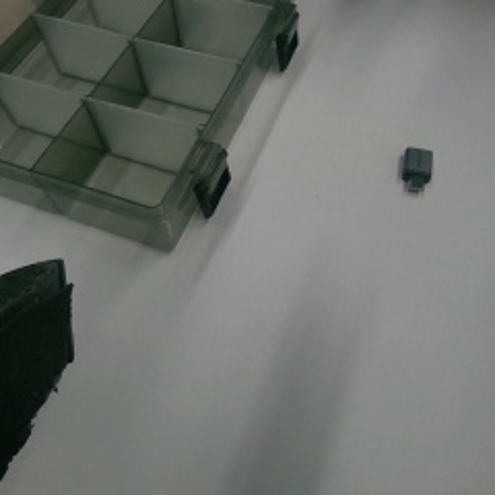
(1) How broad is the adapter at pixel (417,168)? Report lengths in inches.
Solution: around 0.7 in
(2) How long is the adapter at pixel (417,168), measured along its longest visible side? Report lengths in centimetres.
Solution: around 2.5 cm
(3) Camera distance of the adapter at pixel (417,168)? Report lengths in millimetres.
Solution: around 238 mm
